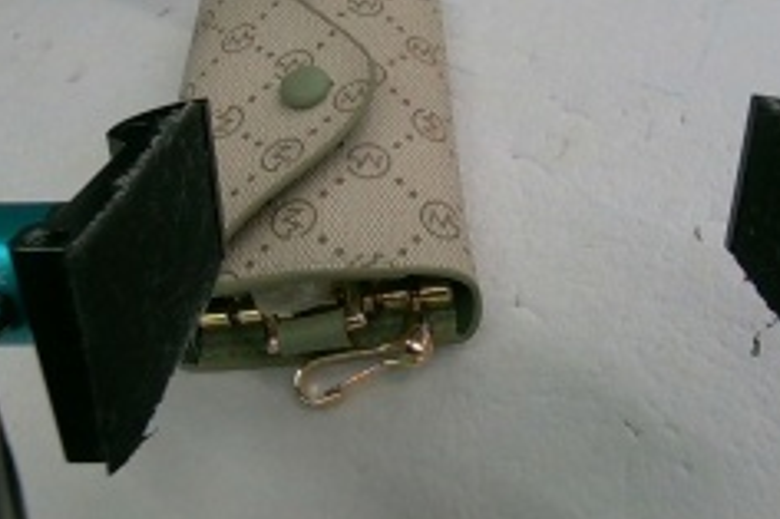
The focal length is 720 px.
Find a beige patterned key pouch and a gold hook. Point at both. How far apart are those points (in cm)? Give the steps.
Beige patterned key pouch: at (315, 67), depth ≈ 14.3 cm
Gold hook: at (401, 355), depth ≈ 13.5 cm
Gap across the image ≈ 5.8 cm
Depth gap = 14.3 - 13.5 = 0.8 cm
Straight-line distance = √(gap across the image² + depth gap²) = √(5.8² + 0.8²) = 5.9 cm
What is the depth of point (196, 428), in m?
0.133
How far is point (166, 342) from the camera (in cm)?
8.6
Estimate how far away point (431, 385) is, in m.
0.135
